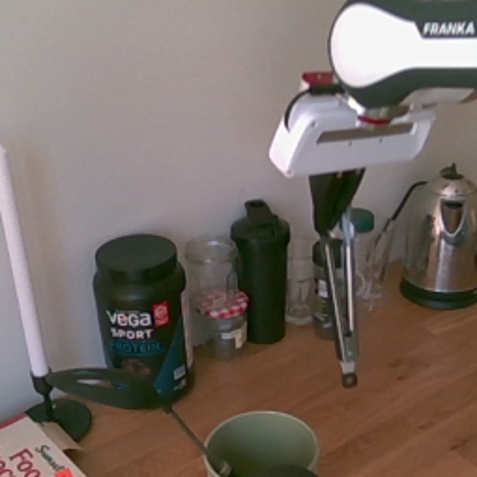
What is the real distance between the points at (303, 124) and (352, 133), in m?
0.072
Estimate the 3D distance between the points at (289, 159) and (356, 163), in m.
0.096
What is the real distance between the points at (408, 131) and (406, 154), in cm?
3.0
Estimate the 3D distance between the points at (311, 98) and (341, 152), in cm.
8.1
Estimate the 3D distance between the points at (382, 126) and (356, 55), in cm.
18.4
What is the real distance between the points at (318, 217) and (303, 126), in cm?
16.2
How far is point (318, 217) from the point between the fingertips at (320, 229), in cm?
2.2
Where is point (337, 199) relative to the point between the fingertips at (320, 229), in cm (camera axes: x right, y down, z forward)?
1.6, -3.0, -4.2
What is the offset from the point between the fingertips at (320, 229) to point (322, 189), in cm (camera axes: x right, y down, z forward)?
-0.1, -4.0, -4.6
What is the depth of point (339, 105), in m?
0.758
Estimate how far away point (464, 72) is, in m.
0.535
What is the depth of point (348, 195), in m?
0.860
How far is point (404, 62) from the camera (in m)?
0.572
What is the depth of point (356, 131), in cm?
78.3
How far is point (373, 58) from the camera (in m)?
0.587
